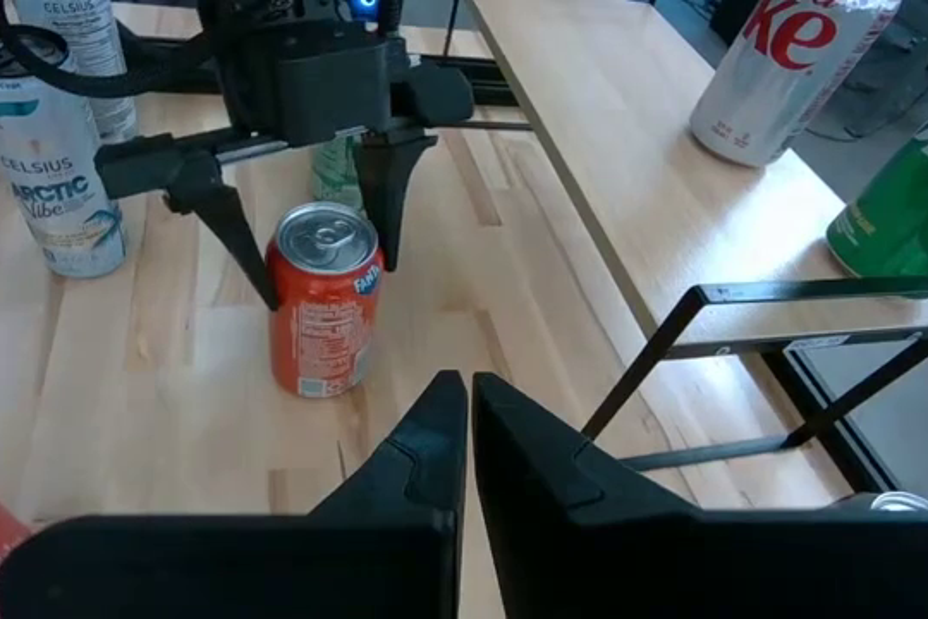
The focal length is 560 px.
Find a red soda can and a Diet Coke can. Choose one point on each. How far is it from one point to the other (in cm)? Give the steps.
Red soda can: pixel (323, 257), depth ~ 29.0 cm
Diet Coke can: pixel (801, 43), depth ~ 30.9 cm
Offset across the image ~ 29.0 cm
Depth offset = 30.9 - 29.0 = 1.9 cm
Distance = sqrt(offset across the image**2 + depth offset**2) = sqrt(29.0**2 + 1.9**2) = 29.1 cm
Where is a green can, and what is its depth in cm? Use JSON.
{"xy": [904, 232], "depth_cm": 28.1}
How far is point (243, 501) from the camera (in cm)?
32.0
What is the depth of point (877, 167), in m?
2.58
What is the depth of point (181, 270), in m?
0.42
